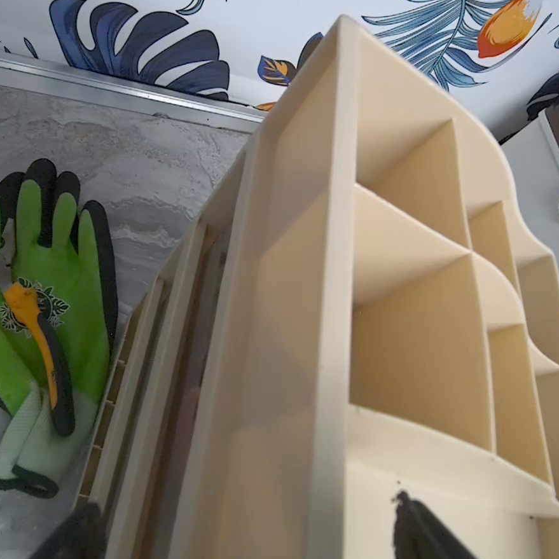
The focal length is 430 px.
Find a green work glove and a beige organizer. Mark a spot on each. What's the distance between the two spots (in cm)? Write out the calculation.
Green work glove: pixel (64, 247), depth ≈ 34.1 cm
Beige organizer: pixel (348, 355), depth ≈ 9.2 cm
Gap across the image ≈ 17.6 cm
Depth gap = 34.1 - 9.2 = 24.9 cm
Distance = sqrt(gap across the image^2 + depth gap^2) = sqrt(17.6^2 + 24.9^2) = 30.5 cm
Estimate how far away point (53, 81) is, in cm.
41.2
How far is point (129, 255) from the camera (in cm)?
37.9
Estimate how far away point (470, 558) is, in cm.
7.8
